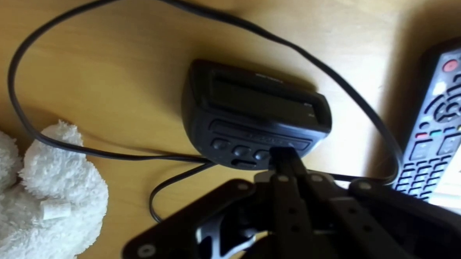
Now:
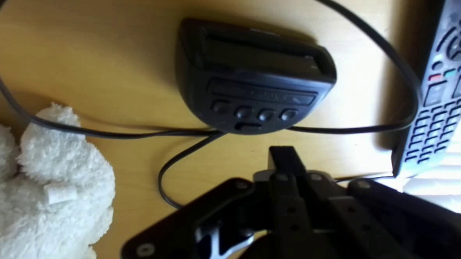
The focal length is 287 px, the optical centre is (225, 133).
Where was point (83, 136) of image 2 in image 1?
[83, 155]
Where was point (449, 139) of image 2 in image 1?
[431, 191]
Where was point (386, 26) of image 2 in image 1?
[381, 83]
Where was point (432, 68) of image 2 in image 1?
[419, 127]
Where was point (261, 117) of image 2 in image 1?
[257, 156]
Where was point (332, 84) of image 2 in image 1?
[326, 133]
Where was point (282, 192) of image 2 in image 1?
on the gripper
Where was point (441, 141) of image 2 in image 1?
[424, 192]
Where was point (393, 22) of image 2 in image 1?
[387, 81]
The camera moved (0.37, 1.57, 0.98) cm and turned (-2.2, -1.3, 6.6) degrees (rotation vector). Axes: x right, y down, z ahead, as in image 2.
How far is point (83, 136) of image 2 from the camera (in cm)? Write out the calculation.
In image 1: (83, 155)
Lens distortion: small
With the camera's turn undone = (83, 155) rotated by (2.2, 1.3, -6.6) degrees = (94, 159)
Shift in y = 159 - 136 = 23 px
Pixels from centre = 159 - 133 = 26 px
Depth = (focal length * move down - pixels from centre * move ahead) / shift = (287 * 1.57 - 26 * 0.98) / 23 = (450.59 - 25.48) / 23 = 425.11 / 23 = 18.5 cm
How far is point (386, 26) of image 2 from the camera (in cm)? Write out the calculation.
In image 1: (381, 83)
Lens distortion: small
With the camera's turn undone = (381, 83) rotated by (2.2, 1.3, -6.6) degrees = (383, 52)
Shift in y = 52 - 26 = 26 px
Pixels from centre = 52 - 133 = -81 px
Depth = (focal length * move down - pixels from centre * move ahead) / shift = (287 * 1.57 - (-81) * 0.98) / 26 = (450.59 - (-79.38)) / 26 = 529.97 / 26 = 20.4 cm
